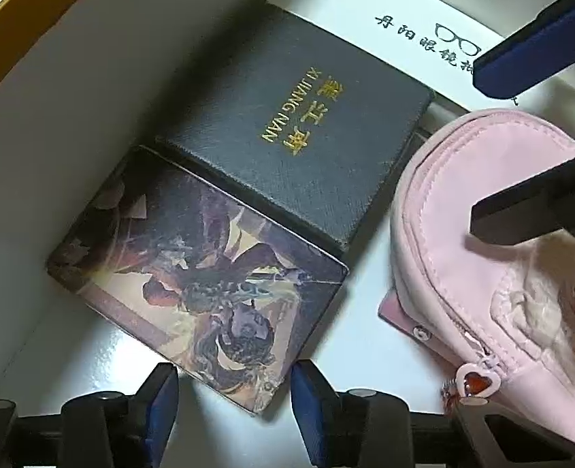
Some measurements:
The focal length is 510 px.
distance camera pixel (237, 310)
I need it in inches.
Estimated at 6.4 in.
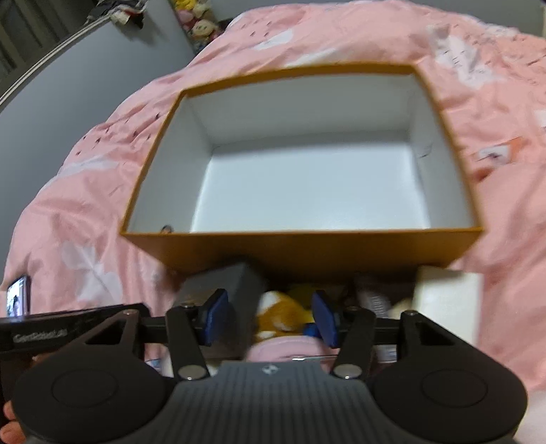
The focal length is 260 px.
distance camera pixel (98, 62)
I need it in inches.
Estimated at 40.8 in.
